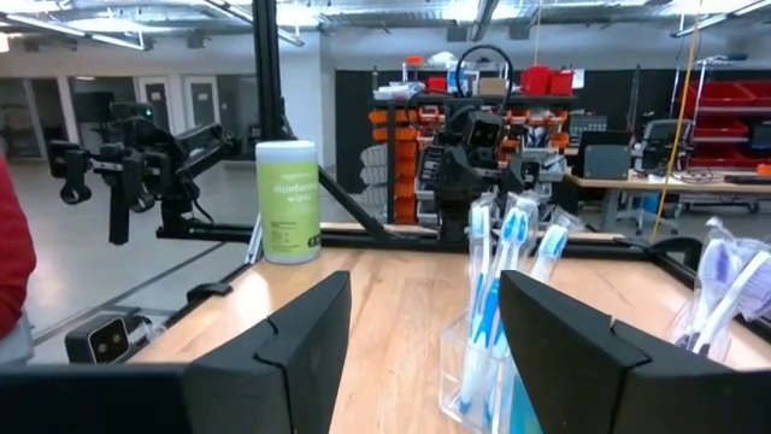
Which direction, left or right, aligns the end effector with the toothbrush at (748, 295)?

right

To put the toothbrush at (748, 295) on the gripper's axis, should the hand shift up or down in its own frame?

Down.

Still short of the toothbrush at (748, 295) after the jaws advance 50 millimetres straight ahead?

Yes.

